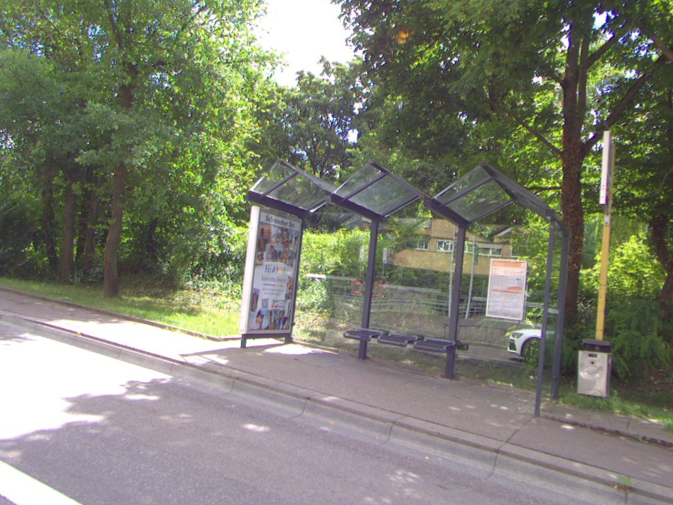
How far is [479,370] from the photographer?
10.0 meters

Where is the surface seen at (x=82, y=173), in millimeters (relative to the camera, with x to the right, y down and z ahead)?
(-7653, -2273, 16242)

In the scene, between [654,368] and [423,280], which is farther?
[423,280]

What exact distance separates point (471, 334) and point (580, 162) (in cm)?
401

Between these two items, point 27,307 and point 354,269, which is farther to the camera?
point 354,269

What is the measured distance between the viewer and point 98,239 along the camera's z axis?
17730 millimetres

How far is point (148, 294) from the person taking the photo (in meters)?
16.3

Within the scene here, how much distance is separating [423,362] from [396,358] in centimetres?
57

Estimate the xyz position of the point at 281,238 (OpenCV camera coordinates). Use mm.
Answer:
(-947, -231, 9300)

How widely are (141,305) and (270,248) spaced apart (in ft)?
17.5

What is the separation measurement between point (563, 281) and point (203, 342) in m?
5.55

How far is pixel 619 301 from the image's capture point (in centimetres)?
1253

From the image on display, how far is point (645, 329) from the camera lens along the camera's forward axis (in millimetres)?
10087

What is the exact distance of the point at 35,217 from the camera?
17.5 m

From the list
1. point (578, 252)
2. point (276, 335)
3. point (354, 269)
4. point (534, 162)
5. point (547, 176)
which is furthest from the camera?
point (547, 176)

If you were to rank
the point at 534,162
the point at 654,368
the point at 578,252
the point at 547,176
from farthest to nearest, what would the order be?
the point at 547,176, the point at 534,162, the point at 578,252, the point at 654,368

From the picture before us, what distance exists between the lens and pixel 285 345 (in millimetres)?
9551

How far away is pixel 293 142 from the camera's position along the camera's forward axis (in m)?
30.6

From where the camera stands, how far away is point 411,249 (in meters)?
15.8

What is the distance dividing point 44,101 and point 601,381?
10.8m

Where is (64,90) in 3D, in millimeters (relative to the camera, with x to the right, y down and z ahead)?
(-5618, -3202, 11126)

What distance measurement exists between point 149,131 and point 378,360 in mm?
6381

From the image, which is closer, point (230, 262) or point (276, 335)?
point (276, 335)
